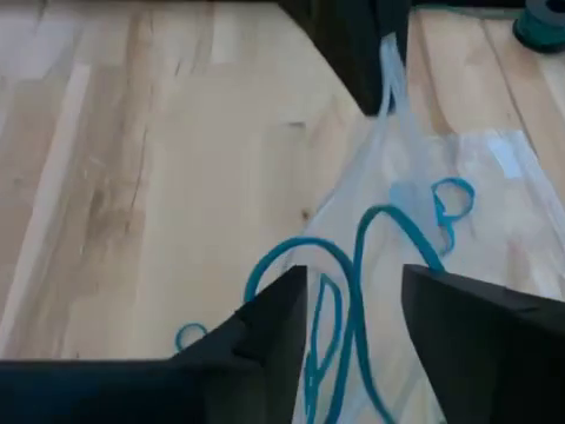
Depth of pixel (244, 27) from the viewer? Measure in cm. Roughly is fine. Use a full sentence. Relative to the camera, pixel (244, 27) sits at a depth of 41 cm.
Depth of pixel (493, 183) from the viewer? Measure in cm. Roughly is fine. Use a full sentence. Relative to the camera, pixel (493, 183) sits at a depth of 32 cm.
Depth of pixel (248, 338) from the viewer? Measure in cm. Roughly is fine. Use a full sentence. Relative to the camera, pixel (248, 338) sits at a depth of 6 cm.
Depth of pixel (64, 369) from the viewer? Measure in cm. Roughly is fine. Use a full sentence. Relative to the camera, pixel (64, 369) sits at a depth of 4 cm.
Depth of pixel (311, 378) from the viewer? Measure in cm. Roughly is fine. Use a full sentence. Relative to the camera, pixel (311, 378) sits at a depth of 25 cm.
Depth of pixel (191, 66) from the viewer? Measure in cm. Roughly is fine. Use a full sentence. Relative to the camera, pixel (191, 66) sits at a depth of 38 cm.
